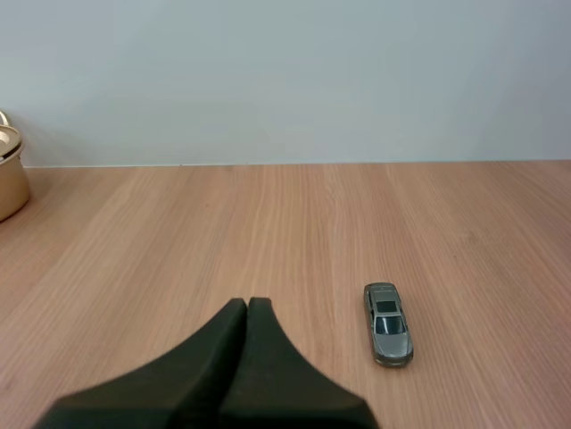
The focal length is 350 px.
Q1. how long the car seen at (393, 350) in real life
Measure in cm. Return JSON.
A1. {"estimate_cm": 6.3}

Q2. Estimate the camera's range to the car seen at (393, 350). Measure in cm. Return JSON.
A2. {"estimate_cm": 23.0}

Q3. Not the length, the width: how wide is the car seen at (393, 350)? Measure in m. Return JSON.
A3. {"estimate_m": 0.027}

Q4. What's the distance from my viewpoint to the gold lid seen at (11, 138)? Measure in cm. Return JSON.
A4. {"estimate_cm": 40.7}

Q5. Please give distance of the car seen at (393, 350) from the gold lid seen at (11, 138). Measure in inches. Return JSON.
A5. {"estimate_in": 18.7}

